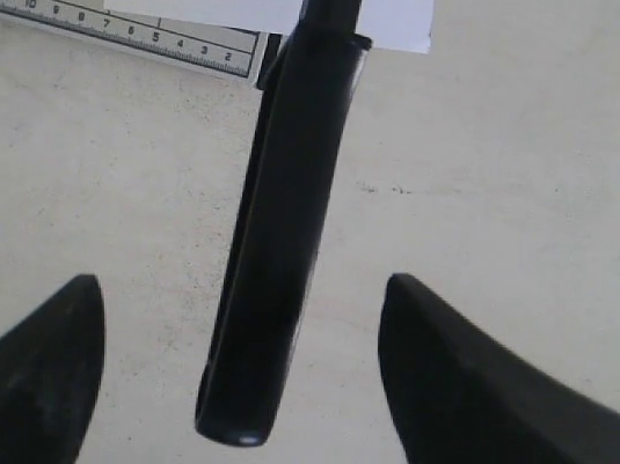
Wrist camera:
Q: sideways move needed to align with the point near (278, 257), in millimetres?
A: right by 6
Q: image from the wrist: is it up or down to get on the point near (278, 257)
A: up
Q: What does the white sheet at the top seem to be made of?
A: It seems to be made of paper.
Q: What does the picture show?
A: A long black object lies on a pale surface near a ruler and a piece of white paper, with two blurry dark gripper fingers at the bottom.
